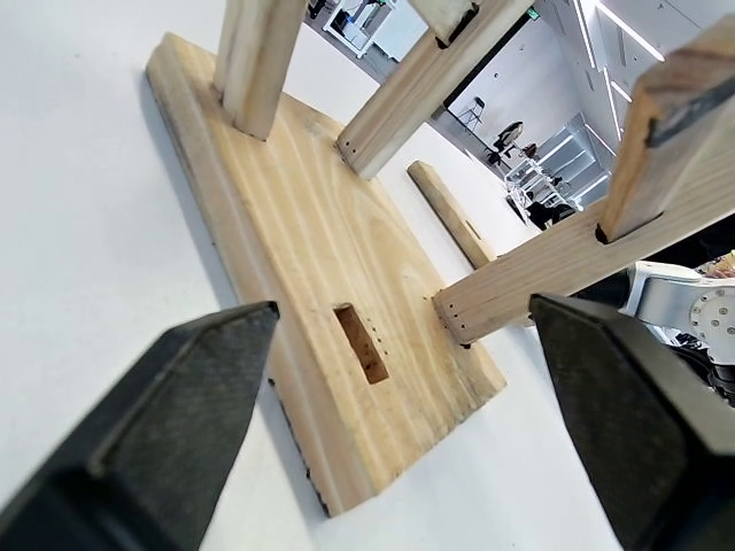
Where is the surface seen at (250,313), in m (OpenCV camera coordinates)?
(-0.033, 0.005, 0.084)

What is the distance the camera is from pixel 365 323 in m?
0.167

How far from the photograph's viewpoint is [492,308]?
217 mm

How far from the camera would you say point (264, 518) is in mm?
111

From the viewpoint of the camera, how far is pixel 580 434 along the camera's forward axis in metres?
0.076

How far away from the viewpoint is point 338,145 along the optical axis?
0.874 ft

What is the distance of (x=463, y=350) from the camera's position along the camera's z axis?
9.14 inches

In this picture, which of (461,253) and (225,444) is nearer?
(225,444)

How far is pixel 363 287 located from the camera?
184 mm

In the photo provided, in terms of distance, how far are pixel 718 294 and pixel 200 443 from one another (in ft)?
1.423

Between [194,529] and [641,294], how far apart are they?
42.1 cm

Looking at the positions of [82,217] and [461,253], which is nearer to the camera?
[82,217]

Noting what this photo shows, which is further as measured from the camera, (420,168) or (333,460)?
(420,168)

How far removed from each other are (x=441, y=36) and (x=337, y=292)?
164mm

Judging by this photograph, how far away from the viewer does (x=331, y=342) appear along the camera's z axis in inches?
5.59

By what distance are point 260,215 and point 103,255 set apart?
0.057m

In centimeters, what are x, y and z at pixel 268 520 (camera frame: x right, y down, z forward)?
(-3.9, 7.3, 11.2)

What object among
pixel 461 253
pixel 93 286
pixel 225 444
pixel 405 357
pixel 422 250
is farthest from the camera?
pixel 461 253

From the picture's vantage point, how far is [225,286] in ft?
0.516

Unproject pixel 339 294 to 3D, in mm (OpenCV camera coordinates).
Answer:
(-23, 0, 164)

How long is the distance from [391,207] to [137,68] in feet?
0.578

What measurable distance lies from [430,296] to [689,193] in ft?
0.476

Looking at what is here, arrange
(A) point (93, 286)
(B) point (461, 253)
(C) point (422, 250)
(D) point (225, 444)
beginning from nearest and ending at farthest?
(D) point (225, 444) → (A) point (93, 286) → (C) point (422, 250) → (B) point (461, 253)
